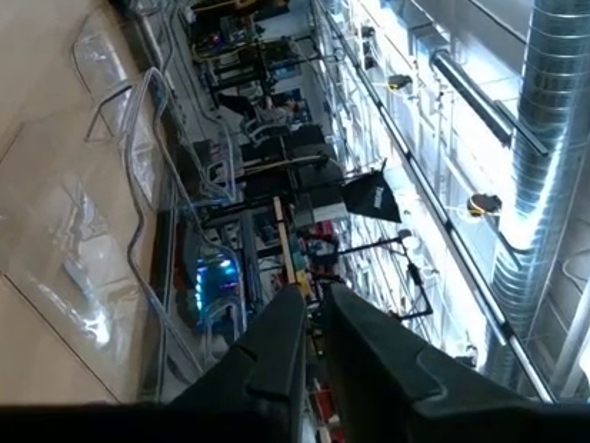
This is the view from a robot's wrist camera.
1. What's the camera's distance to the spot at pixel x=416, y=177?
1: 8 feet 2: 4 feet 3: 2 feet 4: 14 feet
4: 14 feet
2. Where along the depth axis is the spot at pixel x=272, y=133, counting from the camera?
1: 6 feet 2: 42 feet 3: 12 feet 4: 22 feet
3: 12 feet
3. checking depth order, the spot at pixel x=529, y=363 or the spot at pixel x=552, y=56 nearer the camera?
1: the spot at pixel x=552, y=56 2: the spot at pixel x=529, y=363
1: the spot at pixel x=552, y=56
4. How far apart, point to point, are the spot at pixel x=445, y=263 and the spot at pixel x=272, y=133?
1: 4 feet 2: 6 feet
2: 6 feet
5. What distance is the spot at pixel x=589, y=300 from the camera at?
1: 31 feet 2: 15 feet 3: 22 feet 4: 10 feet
4: 10 feet
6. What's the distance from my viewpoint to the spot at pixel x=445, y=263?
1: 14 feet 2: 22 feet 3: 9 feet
1: 14 feet
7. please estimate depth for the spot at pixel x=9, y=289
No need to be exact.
1 foot
